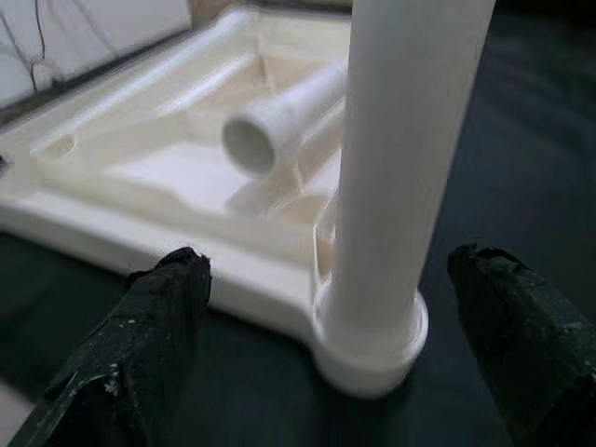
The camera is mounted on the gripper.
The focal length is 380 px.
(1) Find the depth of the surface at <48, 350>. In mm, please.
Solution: The camera is 199mm from the surface at <48, 350>.
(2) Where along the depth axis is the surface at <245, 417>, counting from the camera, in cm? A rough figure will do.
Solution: Depth: 17cm.
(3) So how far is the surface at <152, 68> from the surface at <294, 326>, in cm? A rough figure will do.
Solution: That's roughly 34cm.
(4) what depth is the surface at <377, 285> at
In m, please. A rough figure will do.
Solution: It's 0.14m away.
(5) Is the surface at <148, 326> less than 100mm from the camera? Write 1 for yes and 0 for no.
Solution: 1
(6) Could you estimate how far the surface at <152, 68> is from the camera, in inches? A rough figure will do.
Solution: The surface at <152, 68> sits about 16in away.
